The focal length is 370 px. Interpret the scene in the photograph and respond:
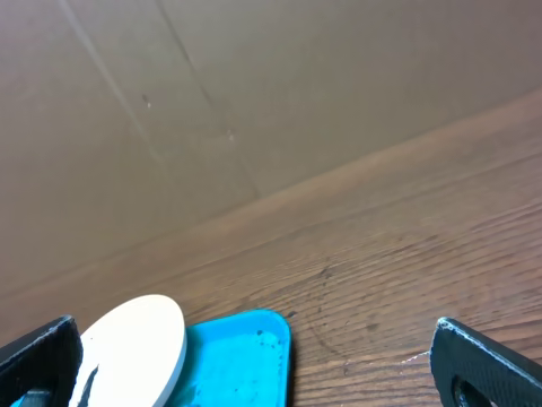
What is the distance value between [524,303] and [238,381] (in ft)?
0.774

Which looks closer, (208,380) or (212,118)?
(208,380)

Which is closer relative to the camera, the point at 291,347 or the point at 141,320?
the point at 291,347

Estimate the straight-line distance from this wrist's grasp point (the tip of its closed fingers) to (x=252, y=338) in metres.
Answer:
0.287

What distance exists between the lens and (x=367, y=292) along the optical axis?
35.3 centimetres

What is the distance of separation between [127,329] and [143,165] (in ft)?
1.054

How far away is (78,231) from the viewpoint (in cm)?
74.3

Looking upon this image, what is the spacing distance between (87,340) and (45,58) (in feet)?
1.499

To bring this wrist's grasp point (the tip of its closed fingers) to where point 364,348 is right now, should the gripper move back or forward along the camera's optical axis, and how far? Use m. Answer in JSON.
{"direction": "forward", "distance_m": 0.206}

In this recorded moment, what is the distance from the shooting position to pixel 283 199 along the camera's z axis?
23.88 inches

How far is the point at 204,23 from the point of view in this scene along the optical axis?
536 mm

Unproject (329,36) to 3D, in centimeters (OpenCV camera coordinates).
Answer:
(8.3, -24.0, 52.9)

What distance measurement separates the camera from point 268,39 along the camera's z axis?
538mm

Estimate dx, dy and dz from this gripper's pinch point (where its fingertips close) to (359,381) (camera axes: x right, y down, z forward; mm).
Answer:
(71, 100, 185)

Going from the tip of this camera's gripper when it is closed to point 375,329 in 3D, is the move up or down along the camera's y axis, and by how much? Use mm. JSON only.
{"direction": "down", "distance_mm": 72}

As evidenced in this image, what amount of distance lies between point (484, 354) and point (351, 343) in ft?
0.831

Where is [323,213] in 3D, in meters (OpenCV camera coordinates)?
(0.072, 0.013, 0.514)

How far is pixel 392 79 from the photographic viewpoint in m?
0.548

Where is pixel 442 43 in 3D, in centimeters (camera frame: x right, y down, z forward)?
(23.9, -22.3, 51.9)

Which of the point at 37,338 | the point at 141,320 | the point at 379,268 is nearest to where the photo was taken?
the point at 37,338

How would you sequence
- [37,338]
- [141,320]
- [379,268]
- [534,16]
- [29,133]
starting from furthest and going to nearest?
[29,133], [534,16], [141,320], [379,268], [37,338]

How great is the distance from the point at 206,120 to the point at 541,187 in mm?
458

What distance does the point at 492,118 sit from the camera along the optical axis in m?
0.522

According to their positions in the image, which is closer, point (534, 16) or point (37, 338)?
point (37, 338)

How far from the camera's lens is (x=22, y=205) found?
0.727m

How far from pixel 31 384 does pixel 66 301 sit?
0.687 m

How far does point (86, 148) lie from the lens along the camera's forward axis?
652 millimetres
